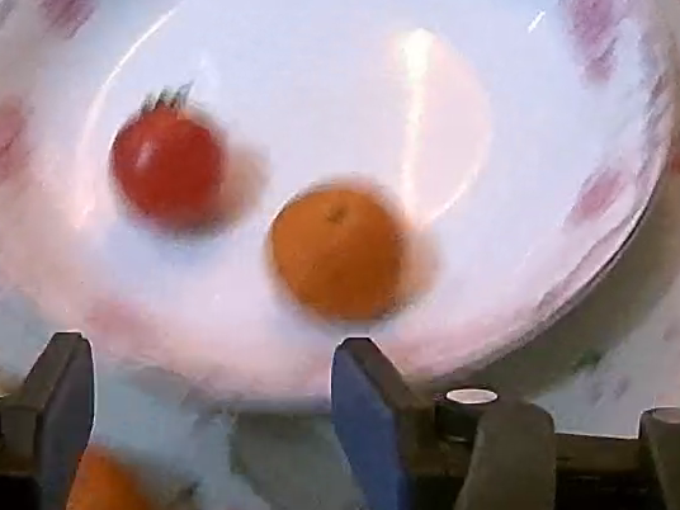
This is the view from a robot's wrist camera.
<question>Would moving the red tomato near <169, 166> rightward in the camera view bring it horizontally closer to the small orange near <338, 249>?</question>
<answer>yes</answer>
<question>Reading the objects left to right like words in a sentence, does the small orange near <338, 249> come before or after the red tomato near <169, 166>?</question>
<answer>after</answer>
